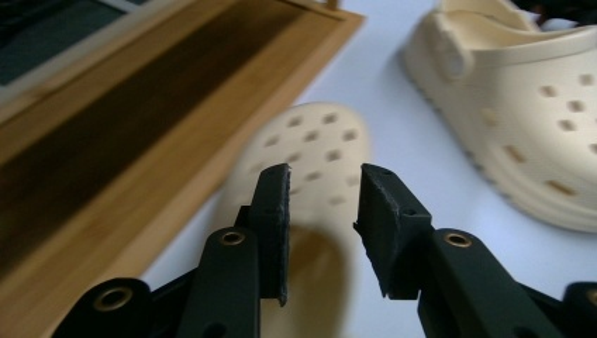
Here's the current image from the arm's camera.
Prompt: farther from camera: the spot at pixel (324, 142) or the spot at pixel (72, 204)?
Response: spot at pixel (72, 204)

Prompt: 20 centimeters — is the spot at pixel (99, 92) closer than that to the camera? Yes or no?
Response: no

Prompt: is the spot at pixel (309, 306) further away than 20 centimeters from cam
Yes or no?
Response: no

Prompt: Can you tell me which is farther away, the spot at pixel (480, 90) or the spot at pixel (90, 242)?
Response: spot at pixel (480, 90)

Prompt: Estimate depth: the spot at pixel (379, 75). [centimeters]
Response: 34

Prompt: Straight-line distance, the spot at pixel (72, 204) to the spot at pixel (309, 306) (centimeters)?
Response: 20

